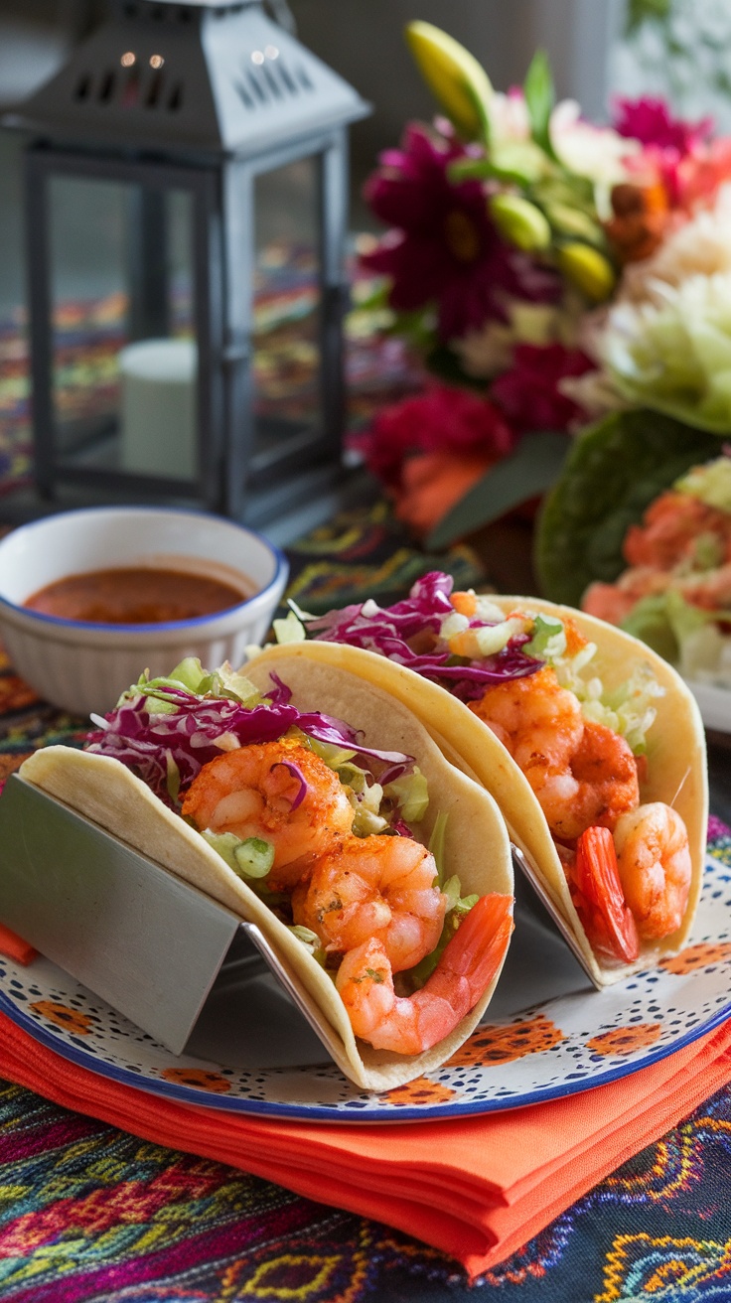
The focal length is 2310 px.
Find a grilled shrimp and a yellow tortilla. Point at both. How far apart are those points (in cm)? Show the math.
Grilled shrimp: at (437, 992), depth ≈ 60.2 cm
Yellow tortilla: at (224, 886), depth ≈ 58.6 cm
Offset in the image plane ≈ 6.2 cm
Depth offset = 60.2 - 58.6 = 1.6 cm
Straight-line distance = √(offset in the image plane² + depth offset²) = √(6.2² + 1.6²) = 6.4 cm
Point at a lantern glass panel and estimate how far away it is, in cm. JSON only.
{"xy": [287, 310], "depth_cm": 100.4}
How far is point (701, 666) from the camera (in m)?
0.850
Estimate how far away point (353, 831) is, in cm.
62.1
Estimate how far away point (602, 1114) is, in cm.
59.5
